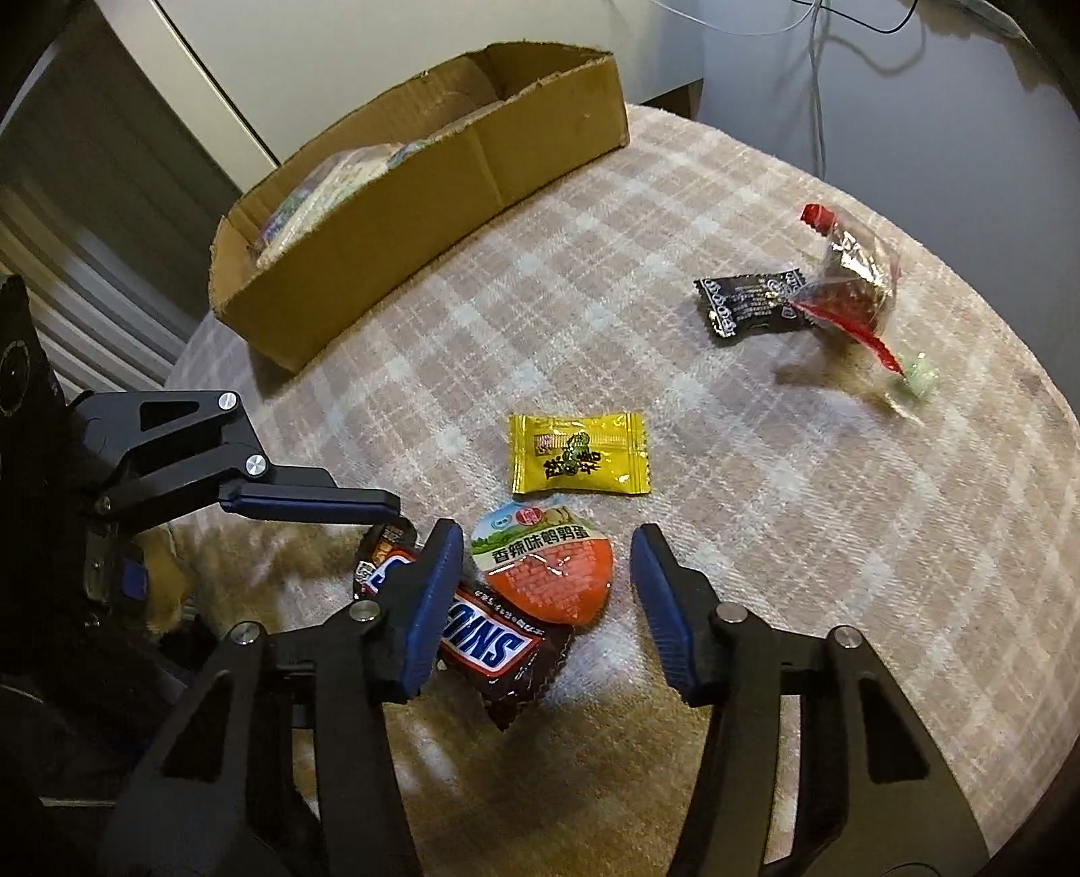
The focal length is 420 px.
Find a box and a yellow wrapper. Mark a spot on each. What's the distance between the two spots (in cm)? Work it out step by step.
Box: pixel (511, 114), depth ~ 16.0 cm
Yellow wrapper: pixel (553, 452), depth ~ 13.9 cm
Gap in the image plane ~ 16.1 cm
Depth gap = 16.0 - 13.9 = 2.1 cm
Straight-line distance = sqrt(gap in the image plane**2 + depth gap**2) = sqrt(16.1**2 + 2.1**2) = 16.2 cm
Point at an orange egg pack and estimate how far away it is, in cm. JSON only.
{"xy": [534, 552], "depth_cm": 11.6}
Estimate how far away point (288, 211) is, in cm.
22.9
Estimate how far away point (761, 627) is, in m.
0.069
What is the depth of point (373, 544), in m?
0.136
